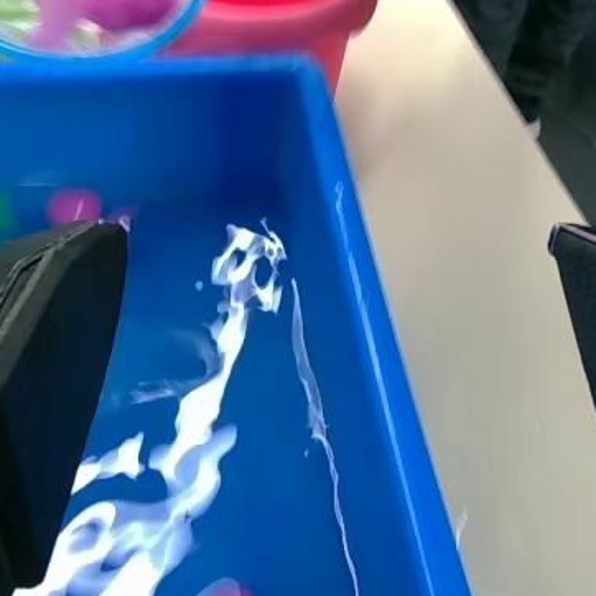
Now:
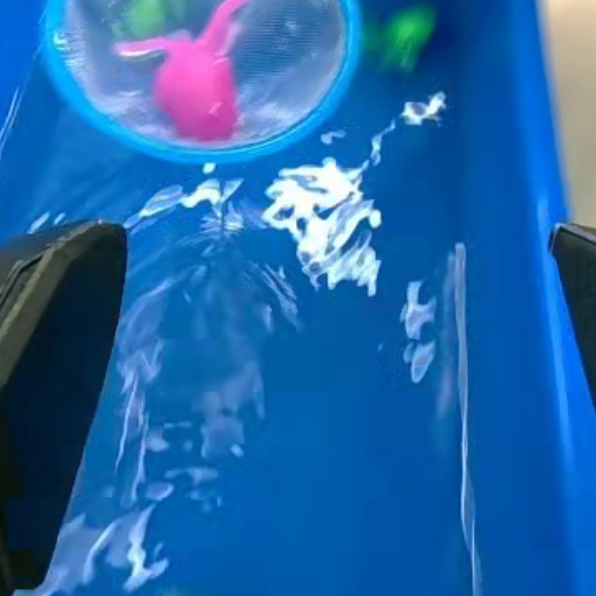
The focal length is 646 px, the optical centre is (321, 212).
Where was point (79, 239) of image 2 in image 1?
on the gripper
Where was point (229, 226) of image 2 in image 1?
hidden
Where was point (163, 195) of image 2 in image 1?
out of view
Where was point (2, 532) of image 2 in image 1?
on the gripper
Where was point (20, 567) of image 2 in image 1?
on the gripper
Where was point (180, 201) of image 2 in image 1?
out of view
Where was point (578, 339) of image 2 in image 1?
on the gripper
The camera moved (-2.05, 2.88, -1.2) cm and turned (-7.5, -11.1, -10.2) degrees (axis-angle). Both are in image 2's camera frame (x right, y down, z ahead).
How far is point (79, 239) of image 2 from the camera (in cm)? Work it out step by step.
Match in image 1: it moves with the camera, so can't triangulate
Depth ≈ 8.2 cm
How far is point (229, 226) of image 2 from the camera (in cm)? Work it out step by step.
Match in image 1: hidden, so can't triangulate
Depth ≈ 21.2 cm
